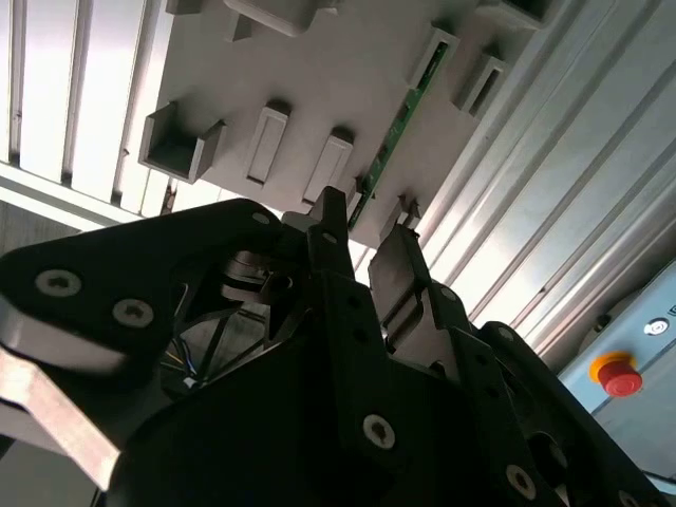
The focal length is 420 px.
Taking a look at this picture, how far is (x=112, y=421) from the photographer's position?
0.206ft

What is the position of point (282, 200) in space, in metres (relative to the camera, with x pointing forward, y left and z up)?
(0.318, 0.041, 0.038)

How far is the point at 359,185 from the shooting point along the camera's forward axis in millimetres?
301

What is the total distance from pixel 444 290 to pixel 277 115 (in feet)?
0.633

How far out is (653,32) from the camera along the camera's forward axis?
10.01 inches

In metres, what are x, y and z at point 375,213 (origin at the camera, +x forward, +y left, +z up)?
(0.321, -0.030, 0.028)

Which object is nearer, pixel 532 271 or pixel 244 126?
pixel 244 126

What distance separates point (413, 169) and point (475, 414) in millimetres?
241

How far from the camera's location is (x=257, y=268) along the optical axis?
0.113 meters

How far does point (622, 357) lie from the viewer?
1.109ft

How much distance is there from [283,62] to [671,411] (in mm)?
448

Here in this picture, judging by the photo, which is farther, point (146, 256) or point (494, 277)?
point (494, 277)

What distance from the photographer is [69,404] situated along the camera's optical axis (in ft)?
0.204

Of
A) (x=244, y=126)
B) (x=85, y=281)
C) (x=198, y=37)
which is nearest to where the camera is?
(x=85, y=281)

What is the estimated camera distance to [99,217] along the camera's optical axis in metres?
0.347

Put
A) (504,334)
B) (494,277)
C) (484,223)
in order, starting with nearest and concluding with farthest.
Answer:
(504,334), (484,223), (494,277)

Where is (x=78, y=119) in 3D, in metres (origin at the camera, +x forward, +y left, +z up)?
(0.306, 0.190, 0.096)

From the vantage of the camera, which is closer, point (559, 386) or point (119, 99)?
point (559, 386)

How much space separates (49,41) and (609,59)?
36.7 cm

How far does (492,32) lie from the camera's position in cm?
25.4

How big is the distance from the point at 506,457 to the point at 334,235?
74mm

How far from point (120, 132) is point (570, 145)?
324mm

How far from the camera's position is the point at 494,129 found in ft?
0.952
